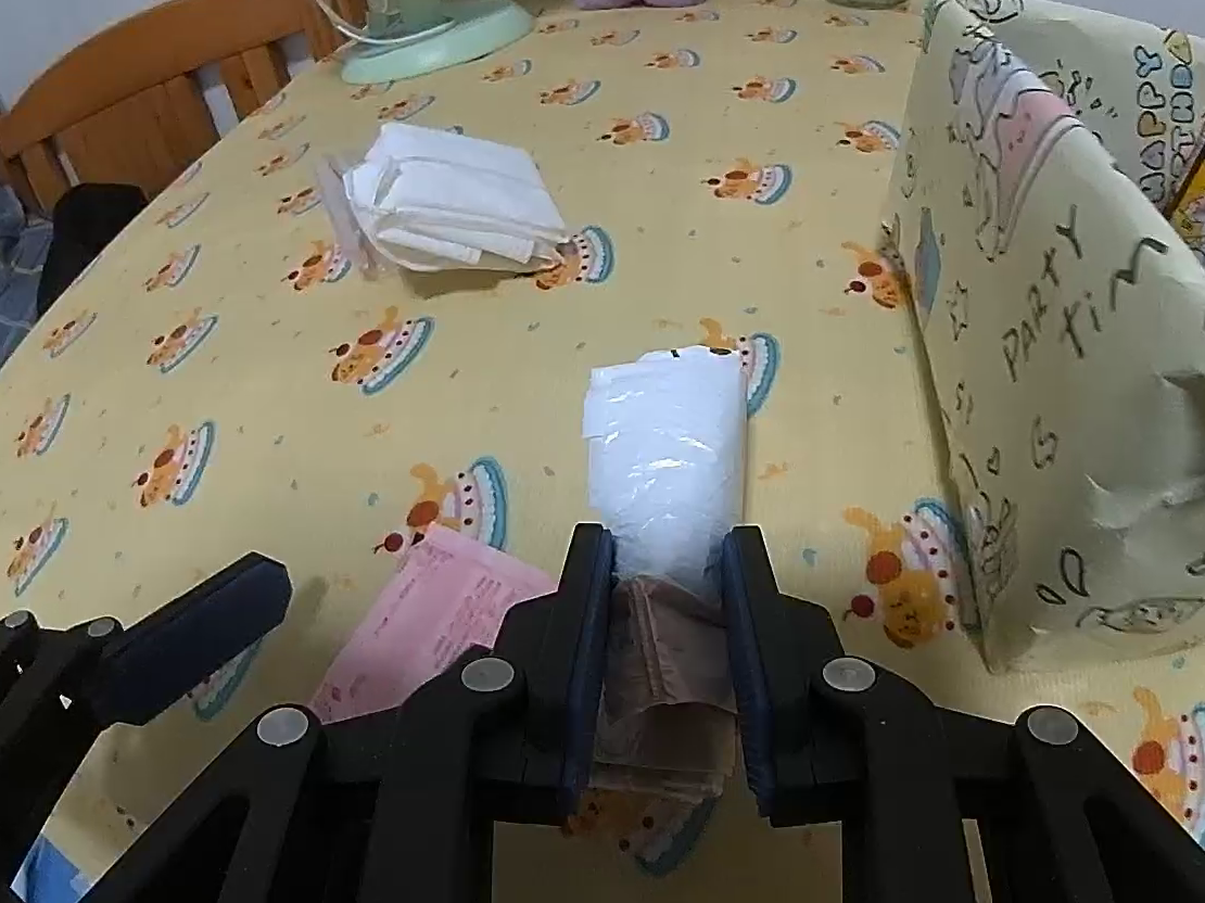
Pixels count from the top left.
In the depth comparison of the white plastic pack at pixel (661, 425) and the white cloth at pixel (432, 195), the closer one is the white plastic pack.
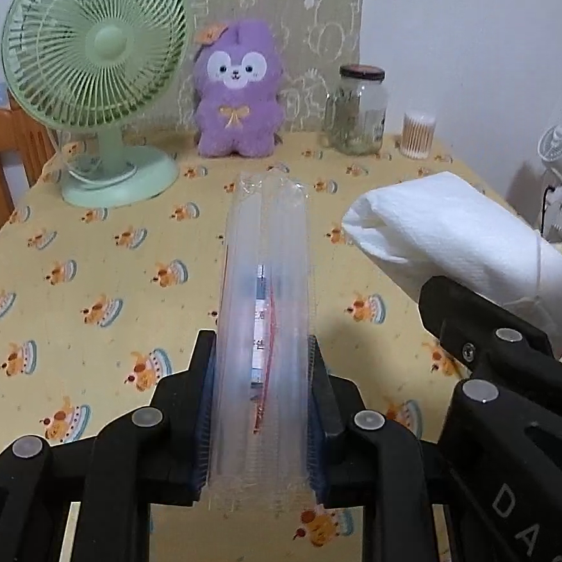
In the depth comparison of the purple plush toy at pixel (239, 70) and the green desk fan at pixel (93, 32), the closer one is the green desk fan.
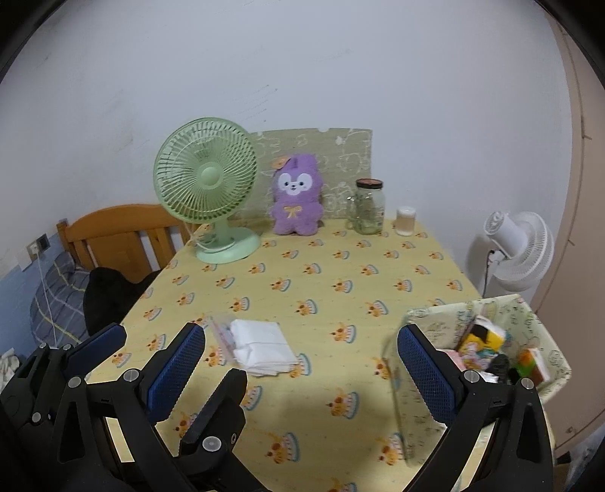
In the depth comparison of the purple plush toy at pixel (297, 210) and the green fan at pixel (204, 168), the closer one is the green fan.
